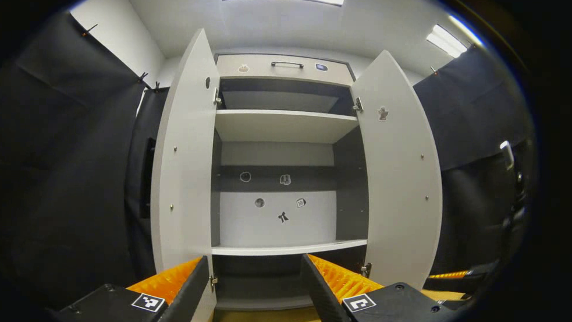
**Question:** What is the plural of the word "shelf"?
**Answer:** Shelves.

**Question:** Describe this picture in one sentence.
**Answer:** A wide-angle view shows a pale cabinet with both doors open and empty shelves, with small stickers on its surfaces, dark curtains on either side, and two gripper fingers with orange parts in the foreground.

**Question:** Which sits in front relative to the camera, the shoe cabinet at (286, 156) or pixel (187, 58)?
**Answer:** pixel (187, 58)

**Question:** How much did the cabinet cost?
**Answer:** The photo can't tell that.

